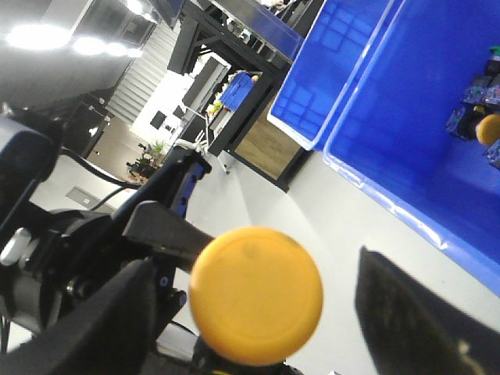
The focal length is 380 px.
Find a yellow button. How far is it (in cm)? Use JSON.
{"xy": [255, 291], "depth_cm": 10.5}
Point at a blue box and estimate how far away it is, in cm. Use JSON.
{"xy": [389, 144], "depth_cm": 52.7}
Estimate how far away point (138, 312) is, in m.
0.102
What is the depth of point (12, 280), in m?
0.190
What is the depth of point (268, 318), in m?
0.101
